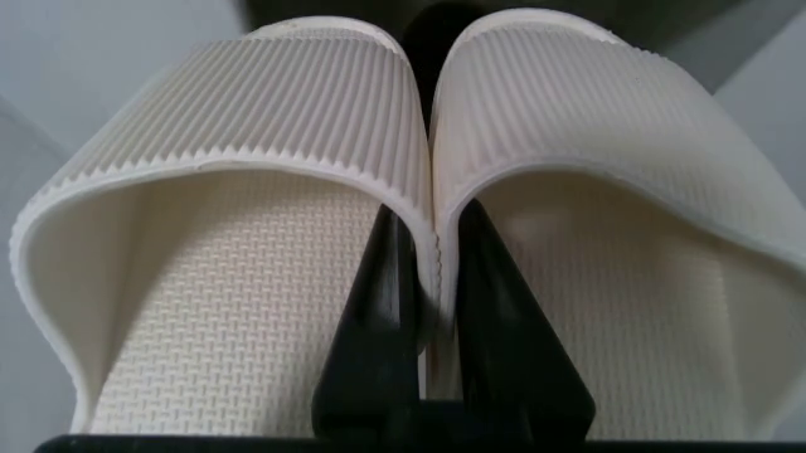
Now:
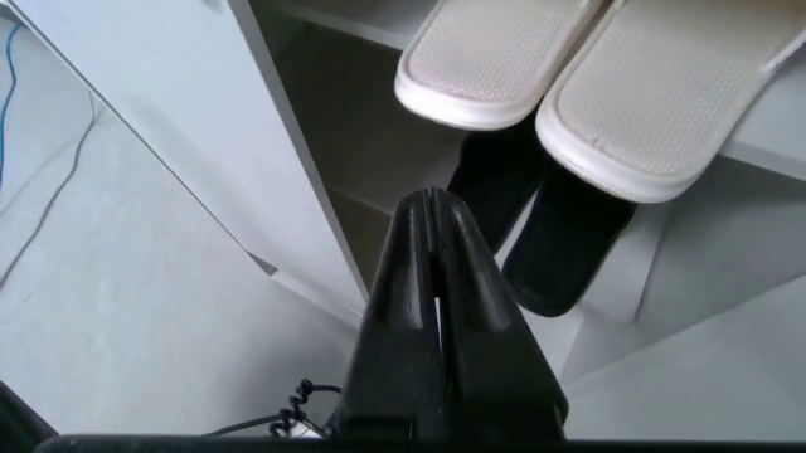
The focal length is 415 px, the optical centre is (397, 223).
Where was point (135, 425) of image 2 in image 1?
out of view
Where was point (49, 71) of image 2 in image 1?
out of view
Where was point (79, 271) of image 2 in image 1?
out of view
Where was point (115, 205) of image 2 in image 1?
out of view
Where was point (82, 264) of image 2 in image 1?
out of view
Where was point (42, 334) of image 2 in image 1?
out of view
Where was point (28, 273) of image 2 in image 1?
out of view
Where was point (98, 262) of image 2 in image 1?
out of view
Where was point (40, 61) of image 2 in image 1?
out of view
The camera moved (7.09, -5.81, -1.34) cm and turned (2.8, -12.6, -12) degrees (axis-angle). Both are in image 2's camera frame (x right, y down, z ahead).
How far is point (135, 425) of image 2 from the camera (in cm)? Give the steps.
Match in image 1: out of view, so can't triangulate
Estimated depth ≈ 77.9 cm
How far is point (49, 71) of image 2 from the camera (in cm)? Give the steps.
Match in image 1: out of view, so can't triangulate
Estimated depth ≈ 133.5 cm
